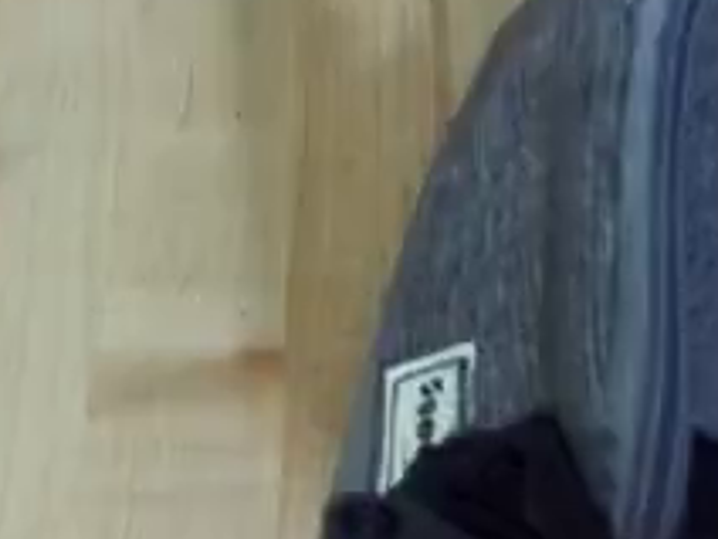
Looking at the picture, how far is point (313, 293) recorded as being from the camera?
0.308m

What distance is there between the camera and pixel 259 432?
28.2cm

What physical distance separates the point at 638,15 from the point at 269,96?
6.77 inches

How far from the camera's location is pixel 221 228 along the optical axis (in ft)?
1.055

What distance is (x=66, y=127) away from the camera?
34.5cm

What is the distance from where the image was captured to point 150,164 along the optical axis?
0.336 m

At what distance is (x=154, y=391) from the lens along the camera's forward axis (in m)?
0.288

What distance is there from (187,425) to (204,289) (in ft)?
0.133

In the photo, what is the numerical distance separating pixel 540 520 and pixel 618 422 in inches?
1.01

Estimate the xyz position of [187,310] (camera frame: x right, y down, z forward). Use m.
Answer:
(-0.043, 0.010, 0.304)

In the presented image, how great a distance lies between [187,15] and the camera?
0.376 meters

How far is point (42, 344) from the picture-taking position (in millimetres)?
296

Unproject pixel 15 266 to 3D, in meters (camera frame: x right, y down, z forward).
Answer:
(-0.088, -0.001, 0.312)

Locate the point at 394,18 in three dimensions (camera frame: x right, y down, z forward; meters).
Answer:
(0.010, -0.074, 0.376)

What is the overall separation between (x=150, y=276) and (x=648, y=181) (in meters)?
0.156

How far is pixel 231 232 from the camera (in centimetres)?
32.1
